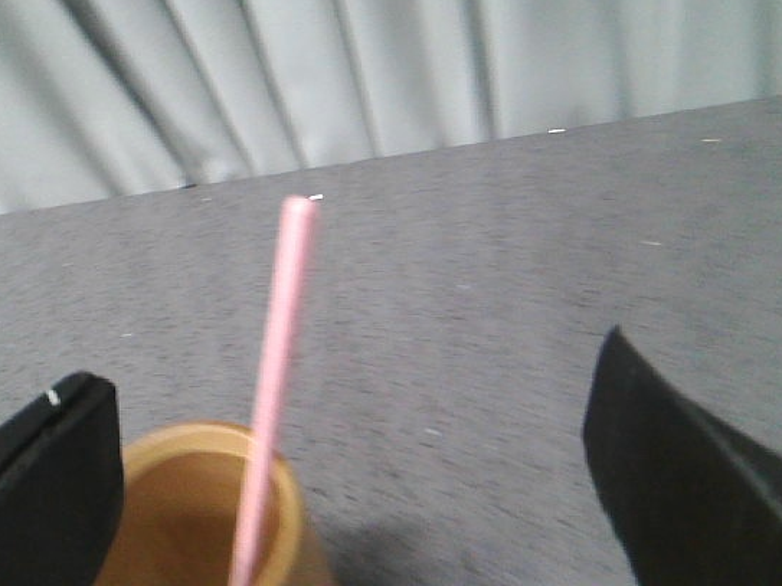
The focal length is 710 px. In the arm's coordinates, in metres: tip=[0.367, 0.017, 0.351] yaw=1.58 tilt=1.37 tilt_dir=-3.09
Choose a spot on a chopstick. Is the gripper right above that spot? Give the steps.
Chopstick: at (274, 372)
Going straight down, the gripper lands: below the picture
Offset right in the picture: about -0.044 m
Offset up in the picture: about 0.096 m
Picture right, in the arm's axes = (cos(yaw), sin(yaw)) = (cos(1.58), sin(1.58)) = (-0.009, 1.000)
Picture up, in the arm's axes = (-sin(yaw), cos(yaw)) = (-1.000, -0.009)
Move = offset right * picture right + offset up * picture up = -0.044 * (-0.009, 1.000) + 0.096 * (-1.000, -0.009) = (-0.096, -0.045) m
Target = tip + move = (0.367, 0.017) + (-0.096, -0.045) = (0.271, -0.028) m
Length of the move = sqrt((-0.096)^2 + (-0.045)^2) = 0.106 m
Lined up (within 0.02 m)? 0.106 >= 0.02, so no
